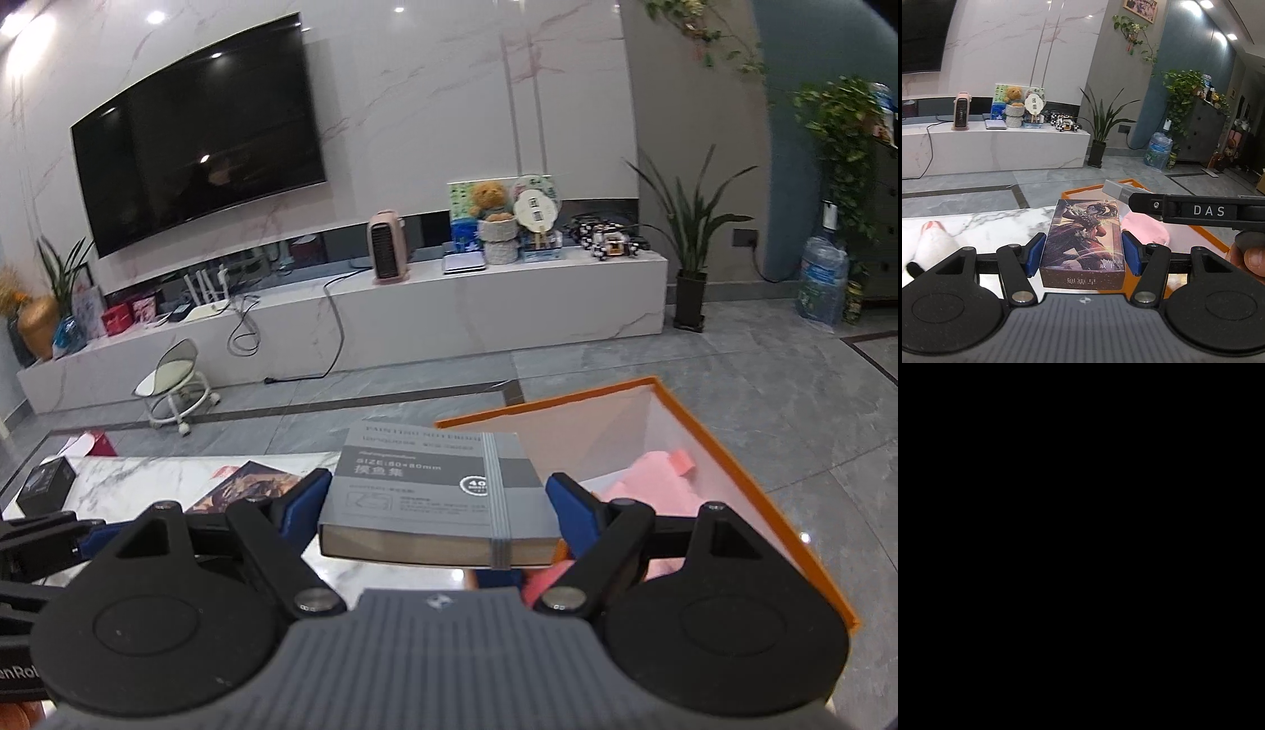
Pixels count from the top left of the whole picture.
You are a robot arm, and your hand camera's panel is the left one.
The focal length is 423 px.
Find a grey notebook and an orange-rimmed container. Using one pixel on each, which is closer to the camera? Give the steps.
Grey notebook: pixel (432, 494), depth ~ 13.2 cm
Orange-rimmed container: pixel (726, 483), depth ~ 26.0 cm
Compare the depths: 13.2 < 26.0
Closer: grey notebook
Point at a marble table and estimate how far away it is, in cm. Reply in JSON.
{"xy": [141, 478], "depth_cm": 50.4}
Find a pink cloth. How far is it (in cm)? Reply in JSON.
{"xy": [645, 483], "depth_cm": 31.9}
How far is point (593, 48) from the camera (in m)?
1.149
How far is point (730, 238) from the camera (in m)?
1.523
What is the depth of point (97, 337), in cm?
163.6
